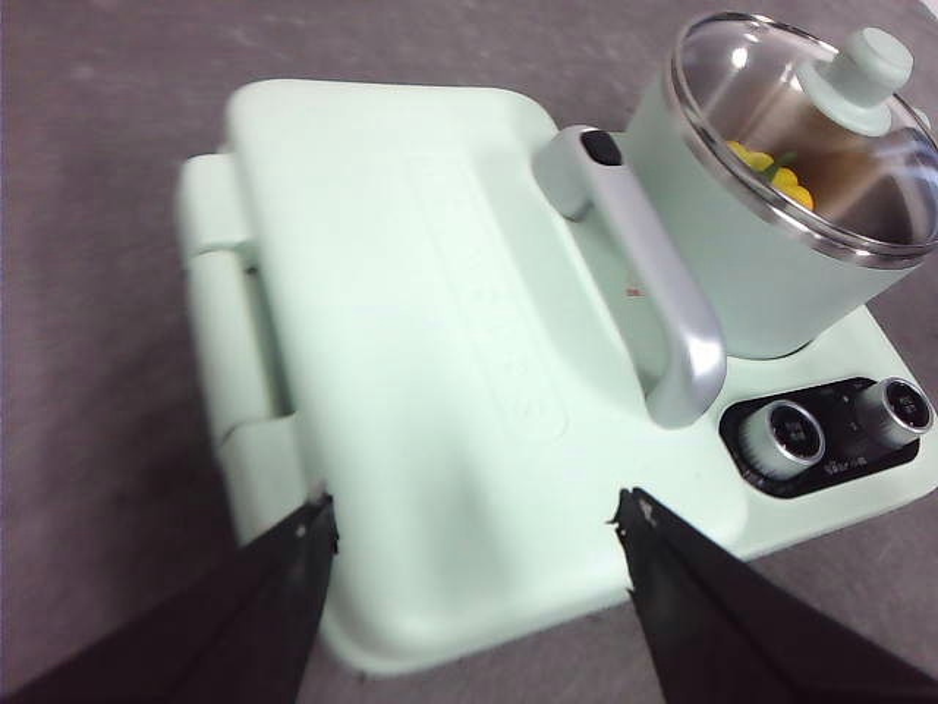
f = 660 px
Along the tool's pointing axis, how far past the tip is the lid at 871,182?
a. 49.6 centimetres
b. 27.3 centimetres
b. 27.3 centimetres
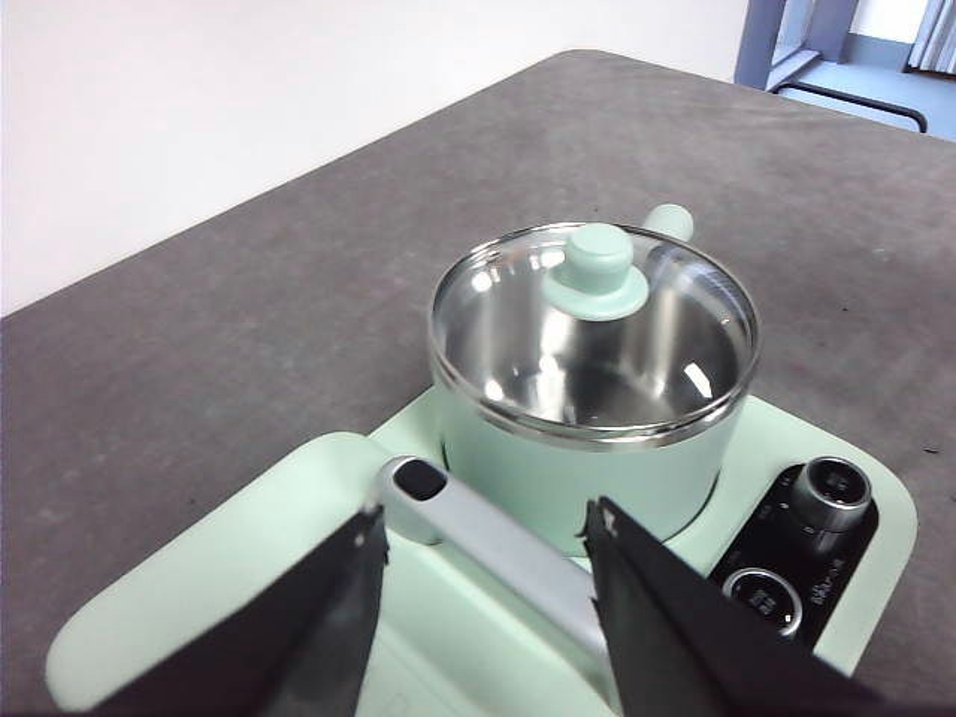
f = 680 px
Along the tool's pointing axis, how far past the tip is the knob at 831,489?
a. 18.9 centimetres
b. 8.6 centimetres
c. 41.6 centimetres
a. 18.9 centimetres
